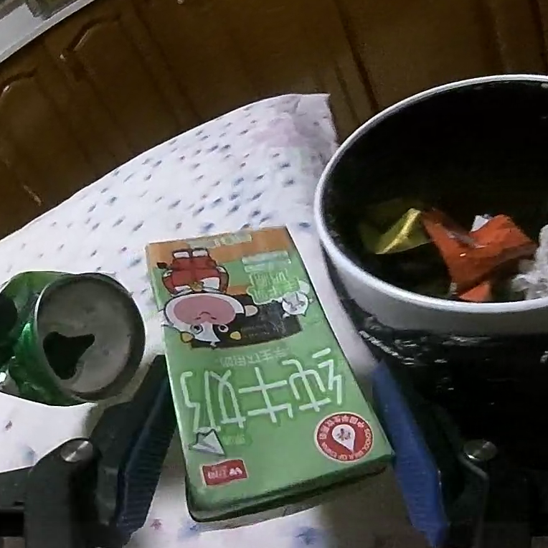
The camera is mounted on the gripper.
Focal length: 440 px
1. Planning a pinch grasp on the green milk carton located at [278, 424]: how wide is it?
0.044 metres.
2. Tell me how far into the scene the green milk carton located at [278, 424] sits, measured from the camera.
0.098 metres.
